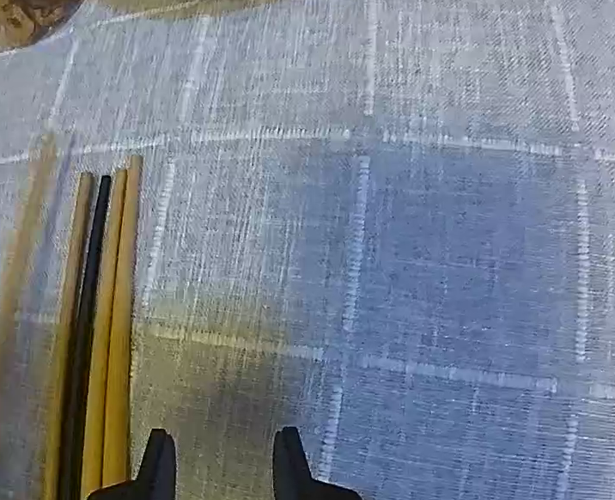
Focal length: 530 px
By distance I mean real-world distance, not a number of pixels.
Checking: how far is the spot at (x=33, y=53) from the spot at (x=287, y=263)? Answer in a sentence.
The vector from the spot at (x=33, y=53) to the spot at (x=287, y=263) has a length of 186 mm.
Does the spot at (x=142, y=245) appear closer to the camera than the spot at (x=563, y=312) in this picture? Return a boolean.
False
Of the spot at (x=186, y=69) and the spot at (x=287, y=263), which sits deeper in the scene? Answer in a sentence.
Between the spot at (x=186, y=69) and the spot at (x=287, y=263), the object deeper in the scene is the spot at (x=186, y=69).
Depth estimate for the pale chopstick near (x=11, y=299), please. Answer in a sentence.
The distance between the lens and the pale chopstick near (x=11, y=299) is 190 mm.
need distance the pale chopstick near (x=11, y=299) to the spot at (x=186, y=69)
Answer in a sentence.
distance from the pale chopstick near (x=11, y=299) to the spot at (x=186, y=69) is roughly 118 mm
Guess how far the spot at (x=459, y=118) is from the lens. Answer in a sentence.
By my estimate, the spot at (x=459, y=118) is 168 mm from the camera.
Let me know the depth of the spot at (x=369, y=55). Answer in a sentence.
The camera sees the spot at (x=369, y=55) at a depth of 183 mm.
